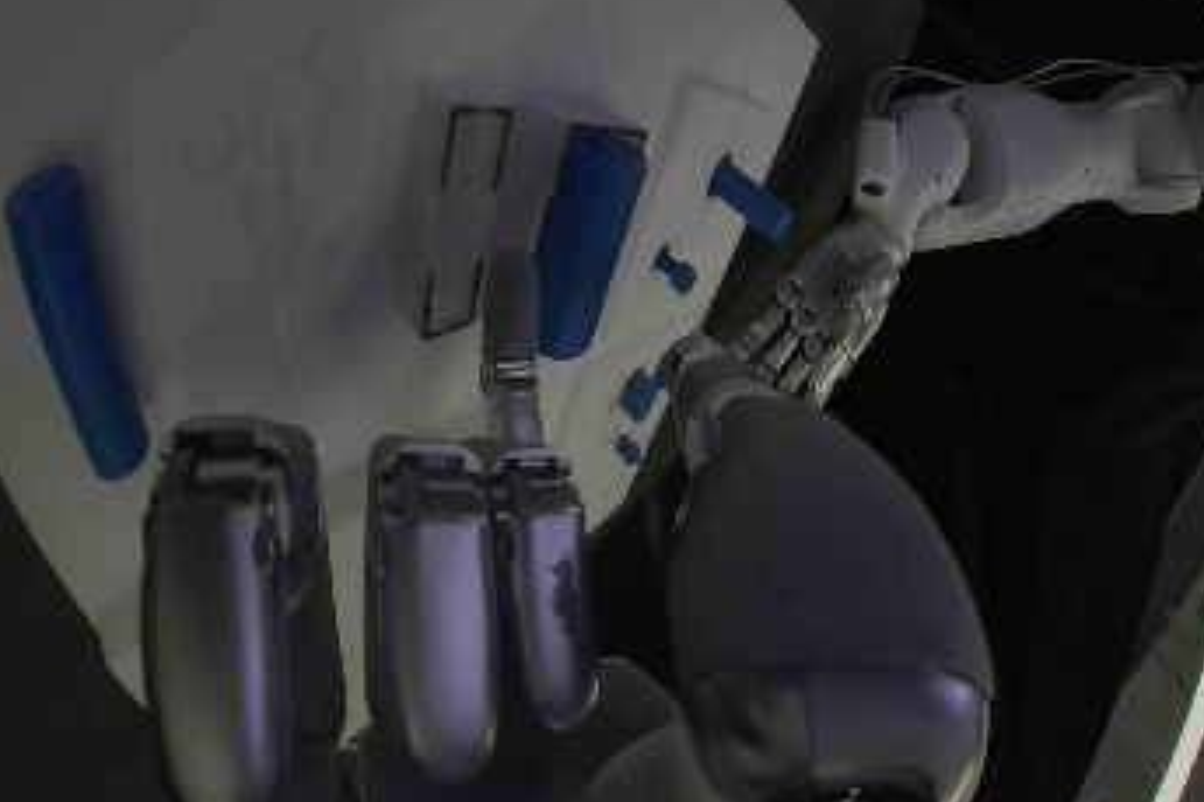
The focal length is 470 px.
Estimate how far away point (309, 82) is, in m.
0.079
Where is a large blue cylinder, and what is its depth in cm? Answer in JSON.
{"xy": [600, 173], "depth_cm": 12.8}
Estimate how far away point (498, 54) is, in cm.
11.1
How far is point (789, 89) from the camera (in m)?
0.260
